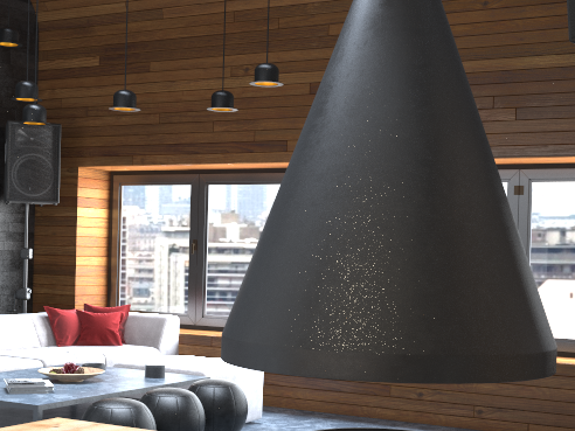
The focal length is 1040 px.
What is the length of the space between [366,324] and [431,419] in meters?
4.61

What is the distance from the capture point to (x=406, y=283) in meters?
3.24

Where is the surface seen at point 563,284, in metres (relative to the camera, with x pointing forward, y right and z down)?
(7.65, 2.03, 0.51)

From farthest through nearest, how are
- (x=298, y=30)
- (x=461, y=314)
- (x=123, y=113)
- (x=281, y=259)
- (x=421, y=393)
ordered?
(x=123, y=113), (x=298, y=30), (x=421, y=393), (x=281, y=259), (x=461, y=314)

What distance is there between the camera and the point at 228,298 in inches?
356

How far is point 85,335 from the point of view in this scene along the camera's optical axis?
8.32 meters

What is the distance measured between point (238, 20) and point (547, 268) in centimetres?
317

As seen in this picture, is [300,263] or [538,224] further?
[538,224]

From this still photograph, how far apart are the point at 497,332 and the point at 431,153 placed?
621mm

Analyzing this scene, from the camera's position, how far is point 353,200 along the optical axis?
11.1 feet

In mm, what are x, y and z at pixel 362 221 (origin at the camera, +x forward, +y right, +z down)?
(3337, 242, 20)

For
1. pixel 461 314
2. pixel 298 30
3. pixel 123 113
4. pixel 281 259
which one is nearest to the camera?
pixel 461 314

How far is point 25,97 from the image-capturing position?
6992 millimetres

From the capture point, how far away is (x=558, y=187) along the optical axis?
771cm

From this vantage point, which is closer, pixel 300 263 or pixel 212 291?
pixel 300 263

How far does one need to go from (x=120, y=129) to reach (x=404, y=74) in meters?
5.88

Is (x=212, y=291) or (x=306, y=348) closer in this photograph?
(x=306, y=348)

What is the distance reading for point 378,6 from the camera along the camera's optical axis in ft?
11.9

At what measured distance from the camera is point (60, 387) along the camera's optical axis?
587 centimetres

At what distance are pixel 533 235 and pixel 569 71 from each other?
1.26 metres

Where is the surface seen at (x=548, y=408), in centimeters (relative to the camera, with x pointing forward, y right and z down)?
(719, 182, 134)

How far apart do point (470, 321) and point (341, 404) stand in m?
4.85

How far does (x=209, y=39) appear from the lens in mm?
8683
